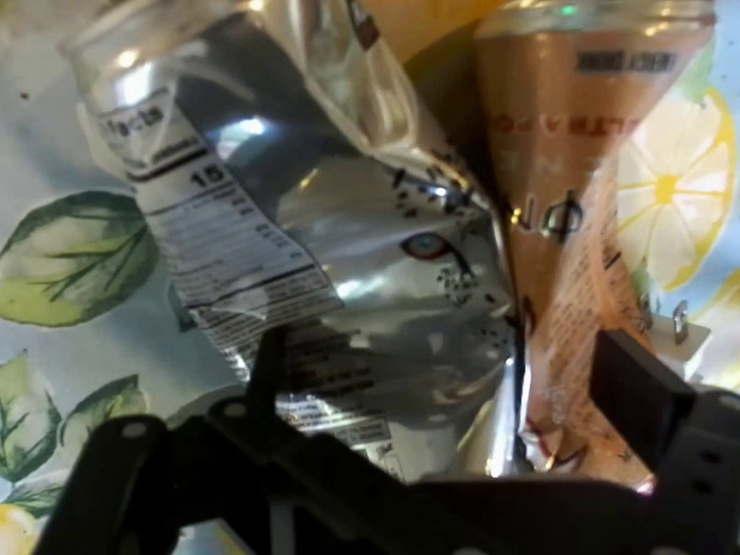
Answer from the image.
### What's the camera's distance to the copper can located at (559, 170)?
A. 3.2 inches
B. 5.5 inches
B. 5.5 inches

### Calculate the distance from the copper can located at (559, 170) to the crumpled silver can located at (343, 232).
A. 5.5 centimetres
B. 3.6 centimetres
A. 5.5 centimetres

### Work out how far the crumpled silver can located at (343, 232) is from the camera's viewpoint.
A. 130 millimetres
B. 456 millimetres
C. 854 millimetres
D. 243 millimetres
A. 130 millimetres

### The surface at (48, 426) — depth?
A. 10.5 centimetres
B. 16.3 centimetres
B. 16.3 centimetres

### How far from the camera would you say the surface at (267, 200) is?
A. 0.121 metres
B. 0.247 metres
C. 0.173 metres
A. 0.121 metres

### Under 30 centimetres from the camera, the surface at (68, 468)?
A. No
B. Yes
B. Yes

